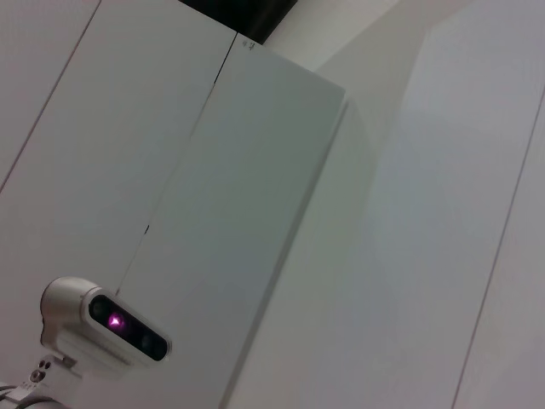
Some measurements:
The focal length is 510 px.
[request] Tell me the distance from the viewpoint to point [199, 305]. (Unit: m) Tell me briefly.
[reply] Roughly 1.208 meters.
[request] If you measured from the camera, would point [269, 280] or point [281, 361] be closer? Tell me briefly.
[reply] point [281, 361]
[request] What distance separates point [467, 88] from point [269, 280]? (Unit: m) Tell me briefly.
[reply] Estimated: 0.645 meters.
[request] From the camera, how far is point [66, 173]? (Unit: m) Answer in a sentence.
[reply] It's about 1.149 meters away.
[request] Say which is nearer to the lens: point [352, 132] or point [467, 88]. Answer in a sentence.
[reply] It's point [467, 88].
